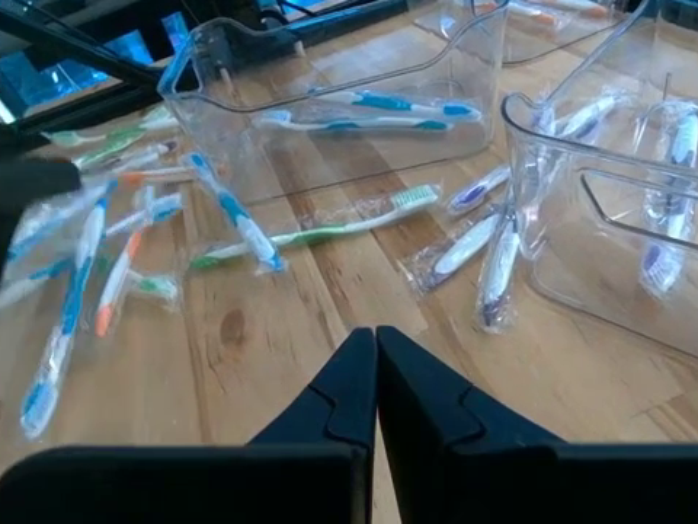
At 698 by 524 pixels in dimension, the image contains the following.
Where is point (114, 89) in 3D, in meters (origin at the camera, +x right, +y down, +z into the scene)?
(-0.318, -0.233, 0.625)

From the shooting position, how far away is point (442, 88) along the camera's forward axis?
334mm

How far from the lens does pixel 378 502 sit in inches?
7.80

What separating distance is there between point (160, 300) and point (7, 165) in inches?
4.97

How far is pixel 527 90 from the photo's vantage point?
424 millimetres

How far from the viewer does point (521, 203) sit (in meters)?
0.292

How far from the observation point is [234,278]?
324 millimetres

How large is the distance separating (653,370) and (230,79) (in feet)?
1.838

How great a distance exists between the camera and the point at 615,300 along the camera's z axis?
24.5 cm

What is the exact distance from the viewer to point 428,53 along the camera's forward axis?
530mm

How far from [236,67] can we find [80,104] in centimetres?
21.8

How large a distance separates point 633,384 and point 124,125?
22.58 inches

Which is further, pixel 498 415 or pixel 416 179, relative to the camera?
pixel 416 179

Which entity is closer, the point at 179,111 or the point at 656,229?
the point at 656,229

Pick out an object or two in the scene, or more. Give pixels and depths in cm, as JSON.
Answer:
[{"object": "bare green toothbrush", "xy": [330, 230], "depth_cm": 33.0}]

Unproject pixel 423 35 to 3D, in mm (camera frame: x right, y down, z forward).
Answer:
(91, -275, 573)

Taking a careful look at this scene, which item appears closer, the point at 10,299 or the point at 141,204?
the point at 10,299

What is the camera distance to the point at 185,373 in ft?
0.898
